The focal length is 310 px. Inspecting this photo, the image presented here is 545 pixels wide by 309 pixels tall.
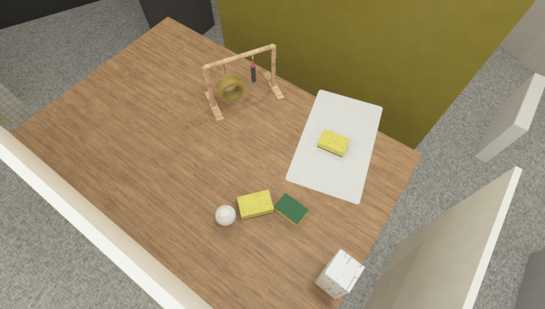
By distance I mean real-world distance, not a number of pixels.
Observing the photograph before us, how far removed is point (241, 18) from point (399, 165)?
4.007 ft

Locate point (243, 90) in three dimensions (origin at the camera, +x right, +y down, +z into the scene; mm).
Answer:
(-112, -245, 1183)

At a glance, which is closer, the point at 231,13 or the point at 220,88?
the point at 220,88

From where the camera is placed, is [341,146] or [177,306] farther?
[341,146]

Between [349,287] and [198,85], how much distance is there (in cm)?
97.8

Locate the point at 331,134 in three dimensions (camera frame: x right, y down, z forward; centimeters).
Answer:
(22.3, -7.4, 115.9)

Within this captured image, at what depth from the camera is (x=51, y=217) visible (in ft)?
6.35

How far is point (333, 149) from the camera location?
3.718 ft

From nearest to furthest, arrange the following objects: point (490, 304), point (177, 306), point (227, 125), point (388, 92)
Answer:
point (177, 306)
point (227, 125)
point (388, 92)
point (490, 304)

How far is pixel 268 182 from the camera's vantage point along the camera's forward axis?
1.10m

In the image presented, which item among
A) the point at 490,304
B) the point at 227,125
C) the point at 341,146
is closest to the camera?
the point at 341,146

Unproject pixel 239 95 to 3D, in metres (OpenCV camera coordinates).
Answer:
(-0.129, -0.229, 1.201)

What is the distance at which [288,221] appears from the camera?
1.03m

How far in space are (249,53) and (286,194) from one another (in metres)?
0.51

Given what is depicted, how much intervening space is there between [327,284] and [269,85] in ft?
2.67

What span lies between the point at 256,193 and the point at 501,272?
167.2 centimetres

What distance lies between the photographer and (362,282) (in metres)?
1.76

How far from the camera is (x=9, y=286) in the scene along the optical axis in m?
1.74

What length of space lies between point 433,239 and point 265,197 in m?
0.77

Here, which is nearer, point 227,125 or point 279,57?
point 227,125

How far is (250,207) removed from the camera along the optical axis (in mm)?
1013

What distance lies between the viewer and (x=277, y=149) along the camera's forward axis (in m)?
1.17

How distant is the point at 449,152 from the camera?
218.3 centimetres
